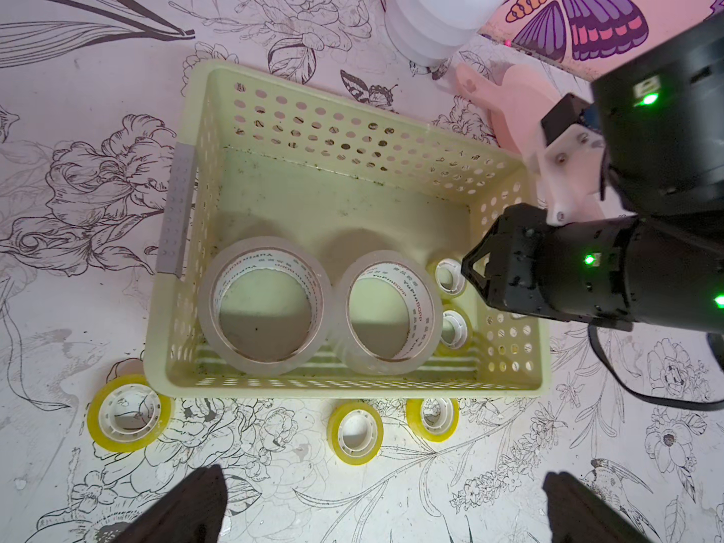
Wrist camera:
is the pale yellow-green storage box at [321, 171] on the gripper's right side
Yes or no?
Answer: No.
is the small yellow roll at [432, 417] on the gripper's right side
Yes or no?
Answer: Yes.
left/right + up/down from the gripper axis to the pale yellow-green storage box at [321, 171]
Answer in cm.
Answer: Left: 6.3 cm, up: 4.0 cm.
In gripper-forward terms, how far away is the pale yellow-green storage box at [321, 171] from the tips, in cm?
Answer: About 29.0 cm.
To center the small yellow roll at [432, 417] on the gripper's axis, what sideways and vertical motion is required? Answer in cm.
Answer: Right: 4.6 cm, down: 16.0 cm.
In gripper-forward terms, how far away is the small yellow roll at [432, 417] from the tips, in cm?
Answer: About 18.4 cm.
